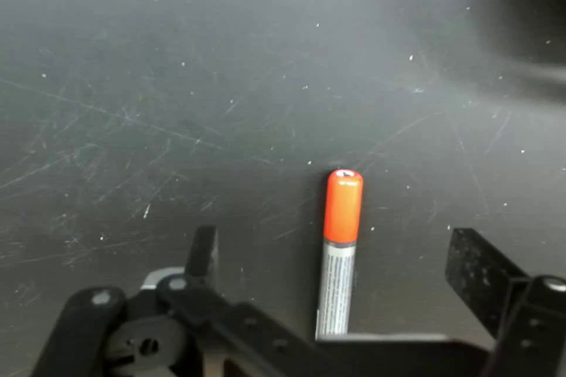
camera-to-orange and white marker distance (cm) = 22.2
